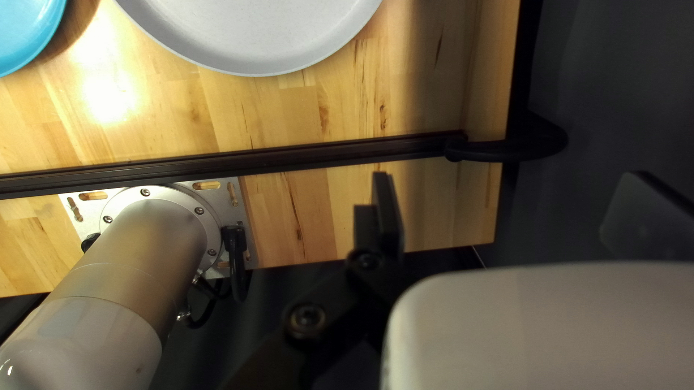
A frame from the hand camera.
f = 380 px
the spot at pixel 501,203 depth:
18 inches
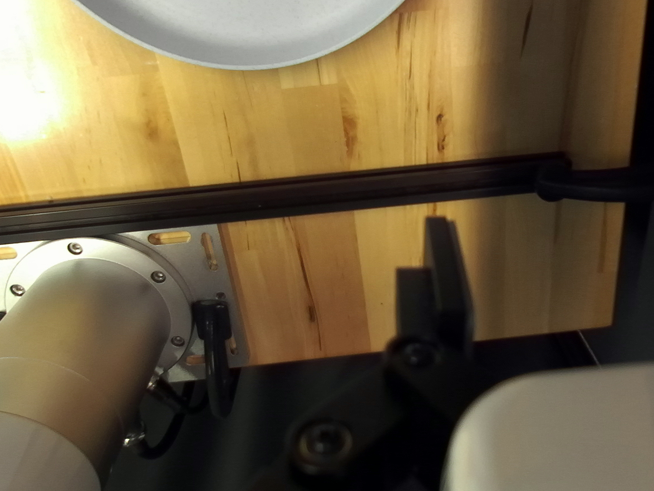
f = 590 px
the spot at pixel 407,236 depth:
16 inches
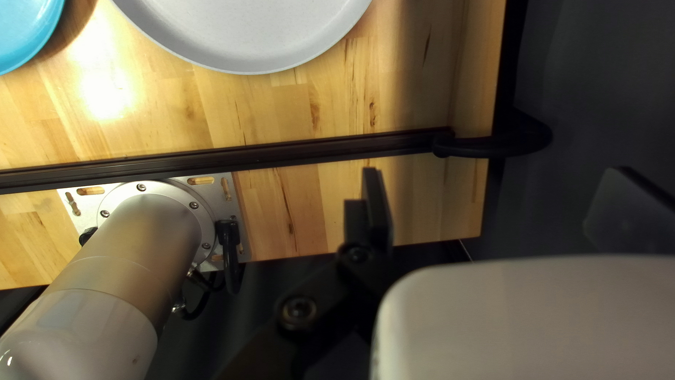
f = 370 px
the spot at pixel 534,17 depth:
17 inches
